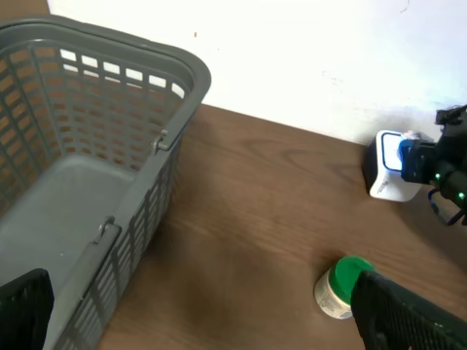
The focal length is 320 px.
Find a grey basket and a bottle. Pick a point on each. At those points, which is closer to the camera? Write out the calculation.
Grey basket: at (40, 115), depth ≈ 51.9 cm
Bottle: at (335, 286), depth ≈ 44.2 cm
Compare the depths: 44.2 < 51.9
Closer: bottle
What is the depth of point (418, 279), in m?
0.534
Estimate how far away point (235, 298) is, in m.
0.490
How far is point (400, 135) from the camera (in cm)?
63.5
